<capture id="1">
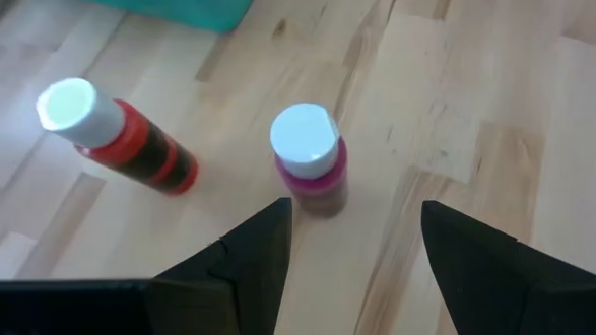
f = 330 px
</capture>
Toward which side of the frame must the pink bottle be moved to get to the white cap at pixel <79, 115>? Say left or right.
left

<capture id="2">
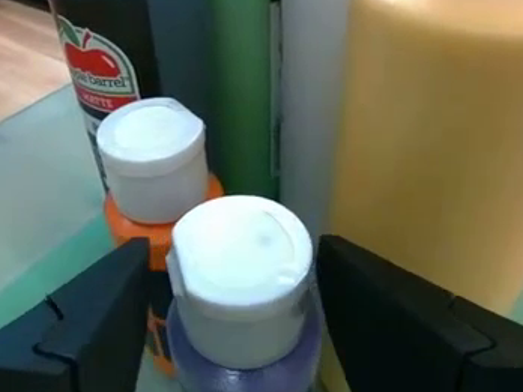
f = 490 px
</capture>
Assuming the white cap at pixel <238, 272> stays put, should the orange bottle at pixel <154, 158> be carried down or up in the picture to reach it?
down

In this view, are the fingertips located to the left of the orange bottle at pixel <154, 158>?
no

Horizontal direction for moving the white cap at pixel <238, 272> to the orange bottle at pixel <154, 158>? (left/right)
left

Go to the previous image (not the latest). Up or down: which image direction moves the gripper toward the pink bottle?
up

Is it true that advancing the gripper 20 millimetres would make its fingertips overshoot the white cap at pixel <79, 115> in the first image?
no

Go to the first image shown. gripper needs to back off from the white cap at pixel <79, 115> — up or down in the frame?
down

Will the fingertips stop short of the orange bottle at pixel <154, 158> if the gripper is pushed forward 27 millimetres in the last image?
no

